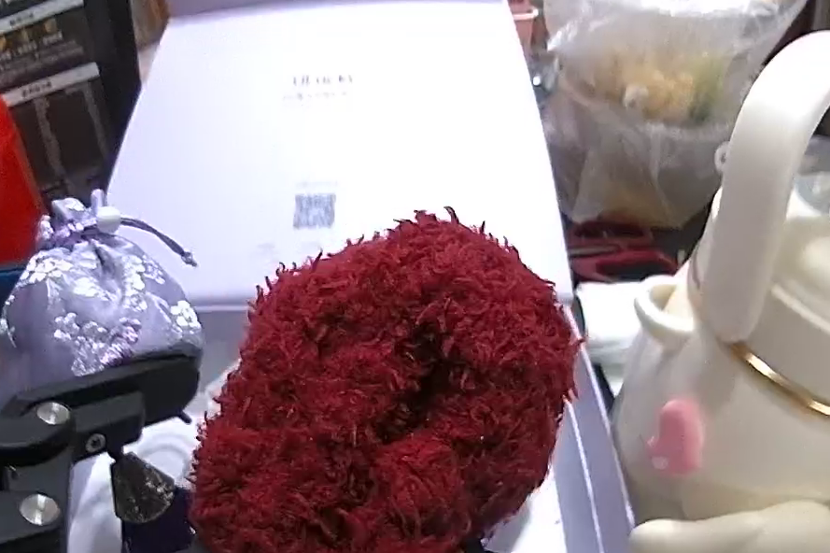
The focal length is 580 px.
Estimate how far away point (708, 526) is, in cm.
12.3
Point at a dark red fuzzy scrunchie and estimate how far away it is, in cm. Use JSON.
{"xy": [400, 384], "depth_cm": 8.6}
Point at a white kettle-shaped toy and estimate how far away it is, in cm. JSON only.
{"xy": [784, 367], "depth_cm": 10.7}
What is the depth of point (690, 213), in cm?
35.0
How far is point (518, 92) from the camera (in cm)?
26.9
